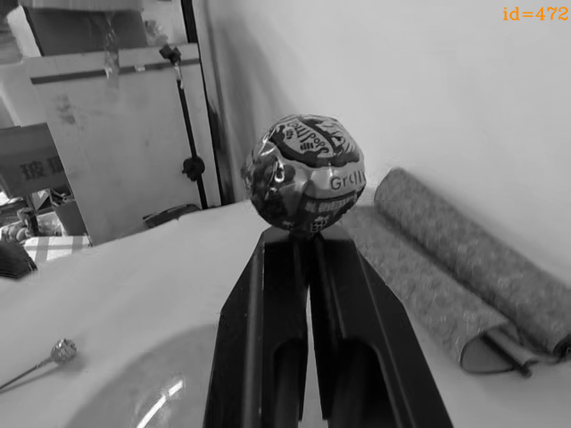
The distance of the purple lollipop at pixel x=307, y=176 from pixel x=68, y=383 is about 372 millimeters.
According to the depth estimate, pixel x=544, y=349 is 342 millimeters from the camera.
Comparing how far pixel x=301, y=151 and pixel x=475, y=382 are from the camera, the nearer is pixel x=301, y=151.
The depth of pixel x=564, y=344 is 338 millimeters.
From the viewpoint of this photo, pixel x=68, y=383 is 330 millimeters away.
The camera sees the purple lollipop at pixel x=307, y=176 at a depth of 70 millimeters.
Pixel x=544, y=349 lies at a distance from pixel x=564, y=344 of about 17 millimeters.
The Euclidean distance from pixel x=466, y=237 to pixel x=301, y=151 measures 448 millimeters.
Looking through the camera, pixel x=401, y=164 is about 614 millimeters away.
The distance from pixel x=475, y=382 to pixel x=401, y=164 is 386 millimeters.
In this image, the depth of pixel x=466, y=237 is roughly 452 millimeters.
